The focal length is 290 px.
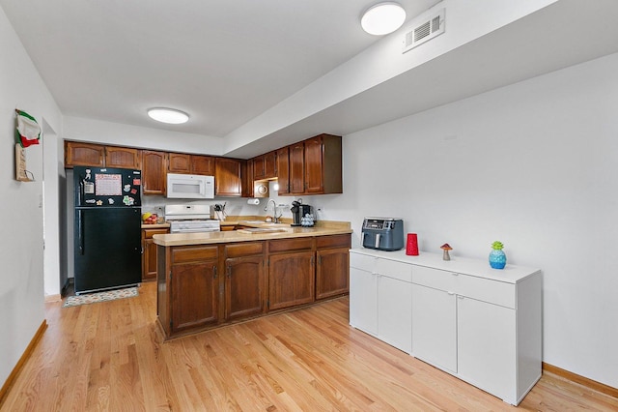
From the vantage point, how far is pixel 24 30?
2057 millimetres

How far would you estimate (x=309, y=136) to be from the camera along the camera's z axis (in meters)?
3.83

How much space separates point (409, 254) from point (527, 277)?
86 cm

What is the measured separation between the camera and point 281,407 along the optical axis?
5.50ft

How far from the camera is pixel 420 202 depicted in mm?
2922

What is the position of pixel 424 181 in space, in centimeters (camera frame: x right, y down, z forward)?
(116, -25, 288)

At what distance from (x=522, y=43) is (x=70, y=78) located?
12.4ft

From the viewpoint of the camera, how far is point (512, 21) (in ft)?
4.78

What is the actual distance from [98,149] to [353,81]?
4.01 m

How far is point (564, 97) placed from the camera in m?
1.98

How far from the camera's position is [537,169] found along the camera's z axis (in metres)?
2.11

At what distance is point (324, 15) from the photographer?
1.90 meters

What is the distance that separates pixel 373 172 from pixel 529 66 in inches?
69.3

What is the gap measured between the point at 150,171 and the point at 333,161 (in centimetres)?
306

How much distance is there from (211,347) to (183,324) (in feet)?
1.22

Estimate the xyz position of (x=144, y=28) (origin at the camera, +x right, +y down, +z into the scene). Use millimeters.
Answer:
(-1168, -1257, 2029)

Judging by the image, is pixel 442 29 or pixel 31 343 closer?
pixel 442 29

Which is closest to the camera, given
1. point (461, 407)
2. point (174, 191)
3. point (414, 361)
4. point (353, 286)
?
point (461, 407)

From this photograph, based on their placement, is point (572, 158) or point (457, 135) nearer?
point (572, 158)

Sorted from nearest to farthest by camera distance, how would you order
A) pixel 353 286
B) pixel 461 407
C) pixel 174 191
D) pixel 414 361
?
pixel 461 407 < pixel 414 361 < pixel 353 286 < pixel 174 191

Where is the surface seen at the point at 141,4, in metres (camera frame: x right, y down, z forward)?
(-1.05, -1.26, 1.79)

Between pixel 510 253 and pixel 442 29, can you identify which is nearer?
pixel 442 29

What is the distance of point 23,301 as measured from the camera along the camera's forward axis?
2223mm
